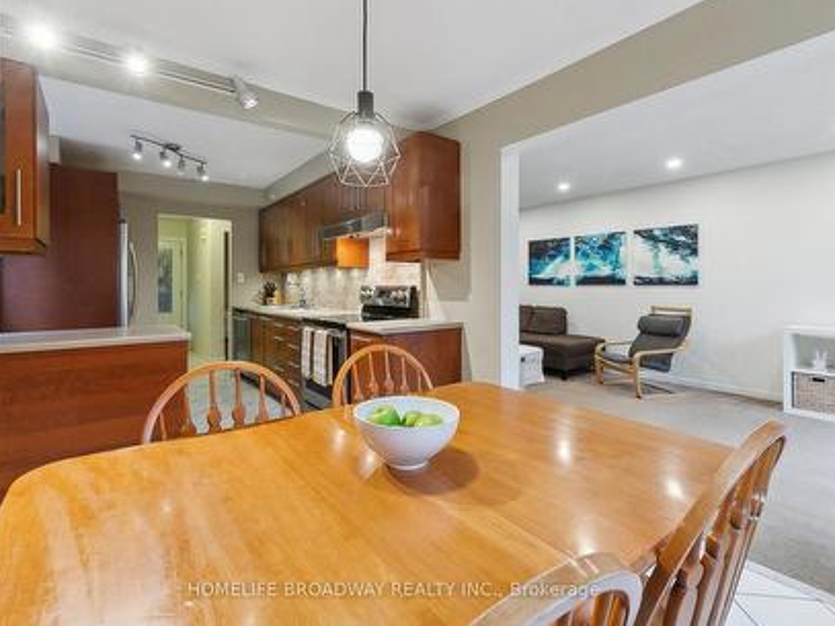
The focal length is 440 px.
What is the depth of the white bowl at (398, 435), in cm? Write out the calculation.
Edge pixels: (352, 416), (460, 416)
Actual size ≈ 25.5 cm
Apparent size = 460 − 352 = 108 px
Depth = focal length × actual size ÷ apparent size = 440 × 25.5 ÷ 108 = 103.9 cm
